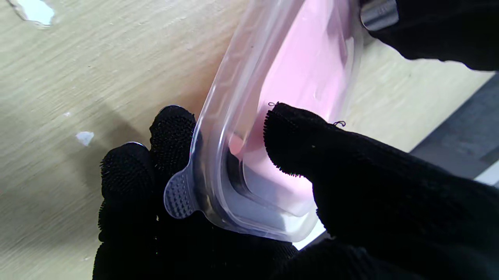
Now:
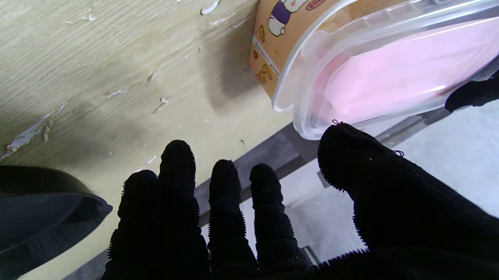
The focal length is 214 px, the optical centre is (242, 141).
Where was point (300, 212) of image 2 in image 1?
out of view
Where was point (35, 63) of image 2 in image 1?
out of view
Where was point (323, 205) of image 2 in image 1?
out of view
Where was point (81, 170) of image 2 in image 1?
out of view
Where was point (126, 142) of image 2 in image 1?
out of view
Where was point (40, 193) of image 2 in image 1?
out of view
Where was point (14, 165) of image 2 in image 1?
out of view
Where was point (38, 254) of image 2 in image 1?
out of view
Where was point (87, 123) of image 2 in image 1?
out of view
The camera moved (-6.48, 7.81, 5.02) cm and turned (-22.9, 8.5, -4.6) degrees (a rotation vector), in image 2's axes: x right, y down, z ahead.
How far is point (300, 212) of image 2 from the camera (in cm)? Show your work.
Same point in image 1: out of view, so can't triangulate
Depth by eye ≈ 43.5 cm
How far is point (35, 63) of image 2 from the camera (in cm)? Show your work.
Same point in image 1: out of view, so can't triangulate
Depth by eye ≈ 11.1 cm
